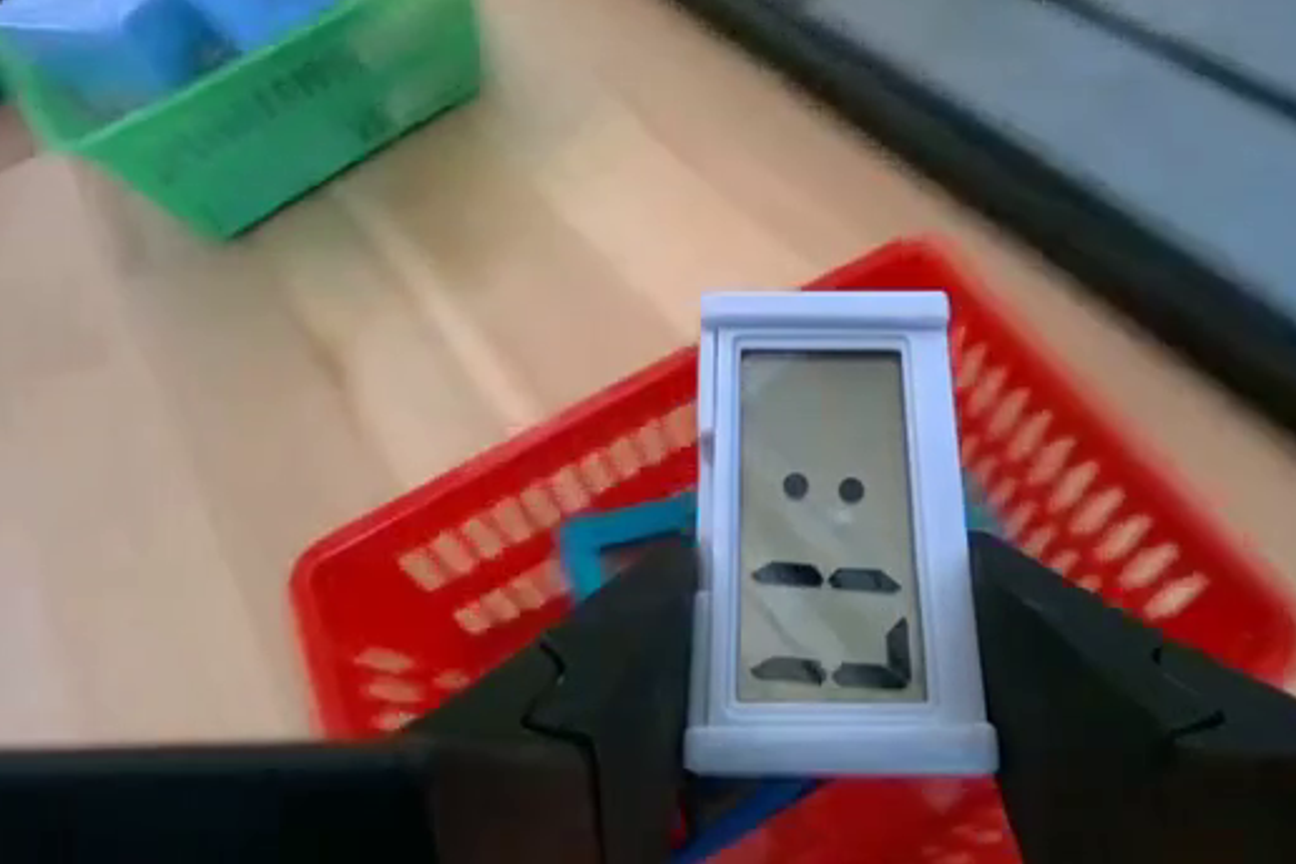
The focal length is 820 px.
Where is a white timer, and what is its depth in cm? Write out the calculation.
Position in the image: (837, 636)
Edge pixels: (841, 295), (841, 772)
Size in the image = 772 − 295 = 477 px
Actual size ≈ 6.1 cm
Depth = focal length × actual size / size in the image = 820 × 6.1 / 477 = 10.5 cm
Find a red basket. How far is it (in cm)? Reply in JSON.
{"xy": [428, 588], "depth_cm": 17.7}
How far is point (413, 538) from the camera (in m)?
0.167
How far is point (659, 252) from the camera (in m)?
0.271
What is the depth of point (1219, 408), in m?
0.215
